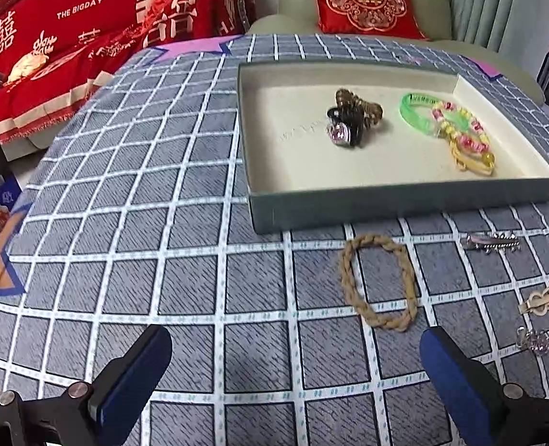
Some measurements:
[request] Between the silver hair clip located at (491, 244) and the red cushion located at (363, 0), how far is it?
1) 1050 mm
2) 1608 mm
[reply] 1)
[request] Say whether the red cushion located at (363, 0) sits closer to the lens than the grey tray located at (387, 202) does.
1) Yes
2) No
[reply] 2)
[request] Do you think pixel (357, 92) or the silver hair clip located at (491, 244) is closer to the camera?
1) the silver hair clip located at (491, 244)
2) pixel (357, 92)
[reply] 1)
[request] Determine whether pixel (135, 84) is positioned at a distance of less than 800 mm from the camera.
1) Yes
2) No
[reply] 1)
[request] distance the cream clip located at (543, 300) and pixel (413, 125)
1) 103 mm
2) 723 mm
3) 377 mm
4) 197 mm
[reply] 4)
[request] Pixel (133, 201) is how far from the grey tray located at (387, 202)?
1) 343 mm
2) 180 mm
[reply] 2)
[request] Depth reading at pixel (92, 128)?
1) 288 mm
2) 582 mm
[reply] 1)
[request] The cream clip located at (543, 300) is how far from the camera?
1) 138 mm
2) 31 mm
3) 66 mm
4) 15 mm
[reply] 1)
